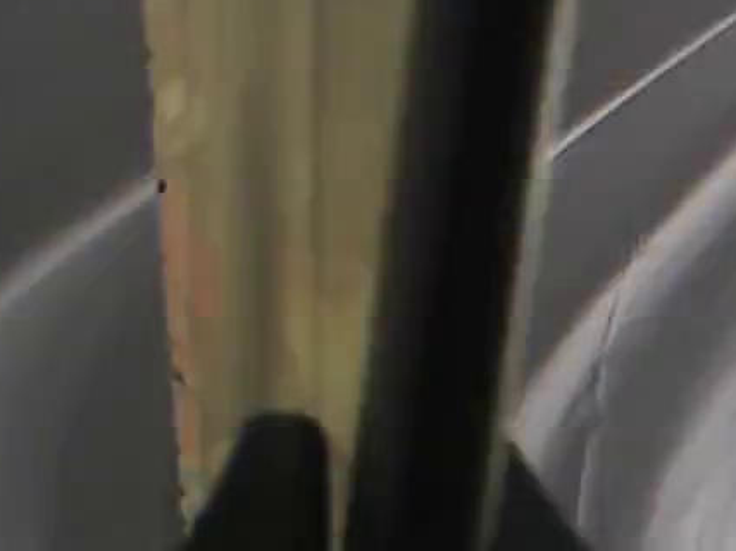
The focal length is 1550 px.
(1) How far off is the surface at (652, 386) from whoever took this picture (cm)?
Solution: Approx. 182 centimetres.
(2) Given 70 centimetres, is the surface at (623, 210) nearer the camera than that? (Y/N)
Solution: N.
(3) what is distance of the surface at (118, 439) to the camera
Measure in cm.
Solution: Approx. 177 centimetres.
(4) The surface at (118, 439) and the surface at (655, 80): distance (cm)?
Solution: Approx. 73 centimetres.
